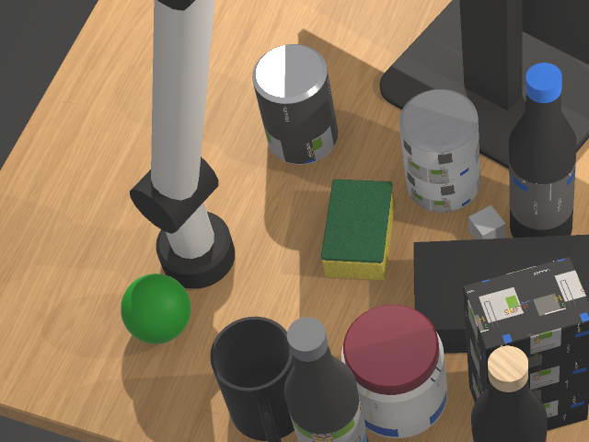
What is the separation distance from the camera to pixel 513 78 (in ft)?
4.737

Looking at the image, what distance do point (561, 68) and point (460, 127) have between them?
205mm

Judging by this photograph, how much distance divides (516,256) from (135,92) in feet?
1.556

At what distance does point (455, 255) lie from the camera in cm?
134.6

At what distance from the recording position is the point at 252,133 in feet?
4.968

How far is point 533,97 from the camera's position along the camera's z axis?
1220mm

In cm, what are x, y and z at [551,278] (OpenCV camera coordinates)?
(20.7, 4.6, 116.3)

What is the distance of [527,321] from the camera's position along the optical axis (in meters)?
1.144

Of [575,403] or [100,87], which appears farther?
[100,87]

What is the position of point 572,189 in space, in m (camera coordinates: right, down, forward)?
(0.256, -0.029, 1.330)

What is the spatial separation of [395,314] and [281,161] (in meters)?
0.289

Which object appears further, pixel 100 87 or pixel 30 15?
pixel 30 15

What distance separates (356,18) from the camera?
158.3 centimetres

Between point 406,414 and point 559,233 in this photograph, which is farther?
point 559,233

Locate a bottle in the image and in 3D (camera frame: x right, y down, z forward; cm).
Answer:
(321, 389), at (2.2, 13.3, 114.8)

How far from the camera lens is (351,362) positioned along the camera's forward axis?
4.069ft

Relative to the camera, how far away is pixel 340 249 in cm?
137.6

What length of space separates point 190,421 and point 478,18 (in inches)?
18.50
